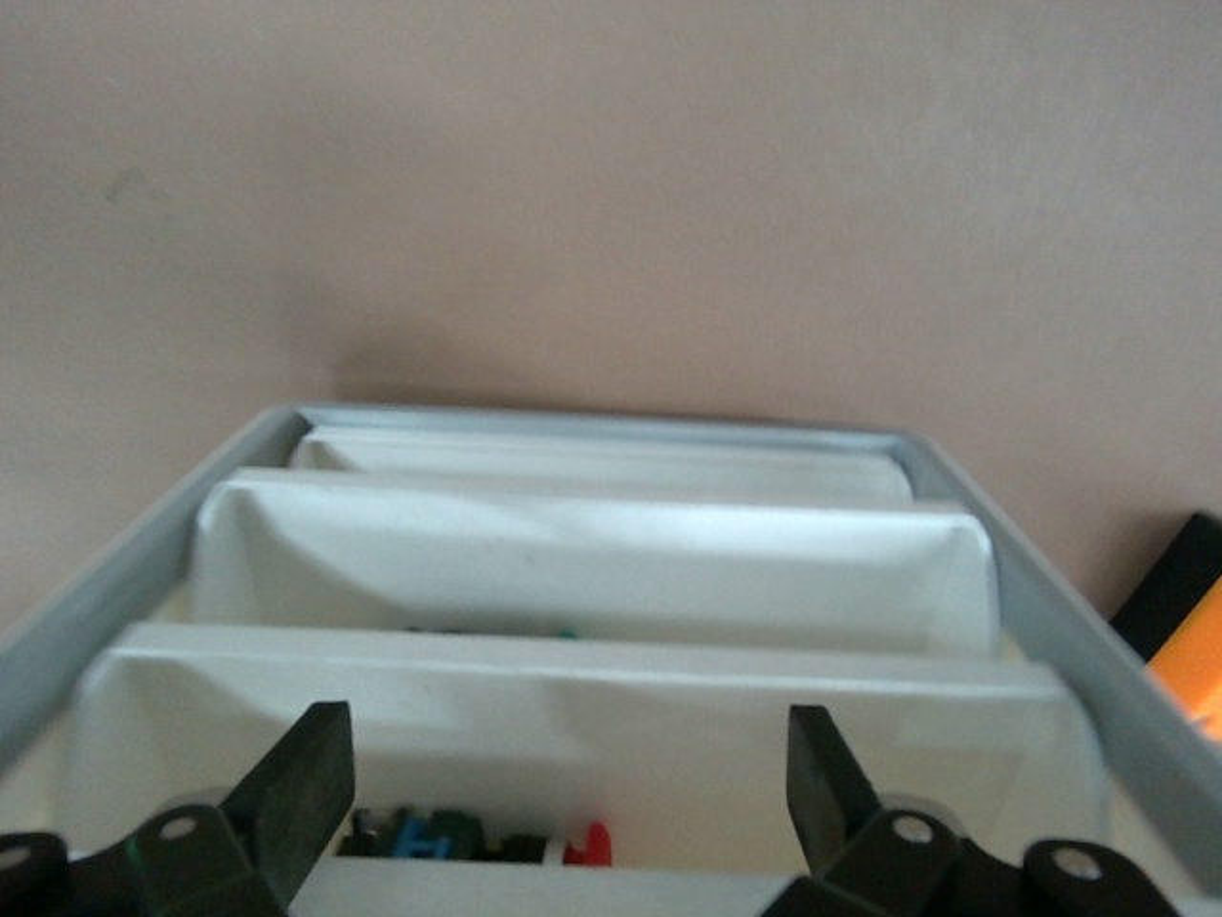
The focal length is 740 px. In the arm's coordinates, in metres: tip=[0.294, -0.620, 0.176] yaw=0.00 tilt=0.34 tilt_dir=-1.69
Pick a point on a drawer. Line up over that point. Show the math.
Drawer: pixel (573, 717)
Spot straight below the gripper: (579, 671)
Error right in the image ≈ -0.003 m
Error up in the image ≈ -0.016 m
Image right, in the arm's axes = (cos(yaw), sin(yaw)) = (cos(0.00), sin(0.00)) = (1.000, 0.000)
Image up, in the arm's axes = (-sin(yaw), cos(yaw)) = (0.000, 1.000)
Move = error right * image right + error up * image up = -0.003 * (1.000, 0.000) + (-0.016) * (0.000, 1.000) = (-0.003, -0.016) m
New position = tip + move = (0.294, -0.620) + (-0.003, -0.016) = (0.291, -0.636) m
Distance to move = sqrt((-0.003)^2 + (-0.016)^2) = 0.016 m
Lined up before the move (within 0.02 m)? 0.016 < 0.02, so yes
